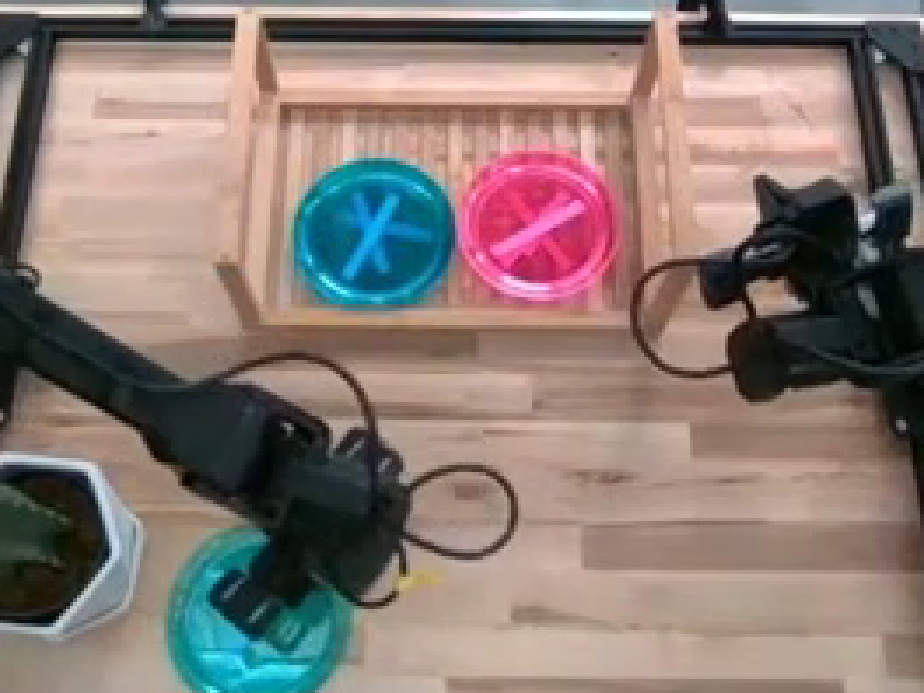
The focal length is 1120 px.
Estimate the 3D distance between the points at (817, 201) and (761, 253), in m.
0.08
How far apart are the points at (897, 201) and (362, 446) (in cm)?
47.3
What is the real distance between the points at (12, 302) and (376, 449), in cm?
34.8
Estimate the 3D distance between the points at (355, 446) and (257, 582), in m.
0.13
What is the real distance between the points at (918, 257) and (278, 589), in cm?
53.4
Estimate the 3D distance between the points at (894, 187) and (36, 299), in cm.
65.3
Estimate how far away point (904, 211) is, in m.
0.89
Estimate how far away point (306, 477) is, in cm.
76.9
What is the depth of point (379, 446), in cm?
90.9
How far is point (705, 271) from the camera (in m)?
0.89
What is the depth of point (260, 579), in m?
0.87
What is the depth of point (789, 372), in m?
0.80
